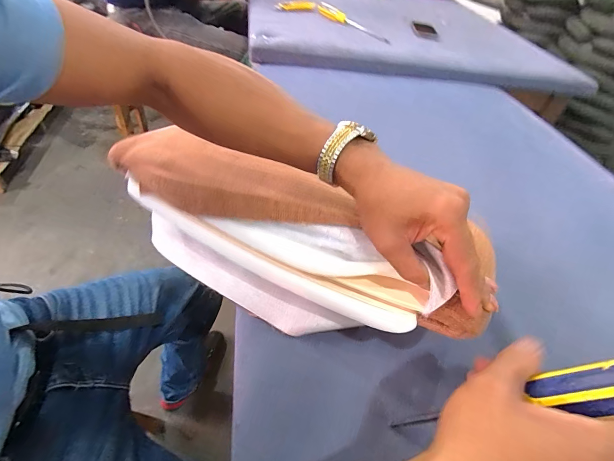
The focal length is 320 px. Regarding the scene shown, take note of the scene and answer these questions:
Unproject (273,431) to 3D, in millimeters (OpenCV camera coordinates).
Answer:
(-30, 181, 284)

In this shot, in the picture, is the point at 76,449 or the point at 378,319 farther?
the point at 76,449

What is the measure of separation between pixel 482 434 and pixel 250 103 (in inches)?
11.37

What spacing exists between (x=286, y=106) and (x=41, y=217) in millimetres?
1456

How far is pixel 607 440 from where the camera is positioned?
0.174 metres

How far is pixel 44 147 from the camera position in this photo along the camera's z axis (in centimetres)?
159.9

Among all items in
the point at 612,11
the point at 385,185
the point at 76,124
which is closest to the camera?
the point at 385,185

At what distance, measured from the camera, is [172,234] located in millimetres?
402

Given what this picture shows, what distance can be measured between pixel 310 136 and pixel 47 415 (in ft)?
1.620

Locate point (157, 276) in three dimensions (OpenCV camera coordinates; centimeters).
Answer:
(-29.4, 9.0, 62.2)

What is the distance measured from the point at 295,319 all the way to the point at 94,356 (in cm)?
36.0

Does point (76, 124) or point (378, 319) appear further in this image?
point (76, 124)

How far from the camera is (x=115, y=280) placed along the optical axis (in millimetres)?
584

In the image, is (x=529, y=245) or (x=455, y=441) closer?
(x=455, y=441)

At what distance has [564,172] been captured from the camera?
2.018 feet

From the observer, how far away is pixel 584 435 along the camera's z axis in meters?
0.175

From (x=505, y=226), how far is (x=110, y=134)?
197.3 centimetres

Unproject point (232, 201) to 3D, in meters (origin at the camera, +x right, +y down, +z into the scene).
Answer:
(-0.073, -0.028, 0.310)

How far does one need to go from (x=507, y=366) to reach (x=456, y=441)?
6.2 cm

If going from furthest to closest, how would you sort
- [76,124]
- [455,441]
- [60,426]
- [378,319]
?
[76,124] → [60,426] → [378,319] → [455,441]

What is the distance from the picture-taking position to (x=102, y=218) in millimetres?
1351

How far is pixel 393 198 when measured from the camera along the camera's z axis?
0.800ft

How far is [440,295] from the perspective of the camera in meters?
0.256
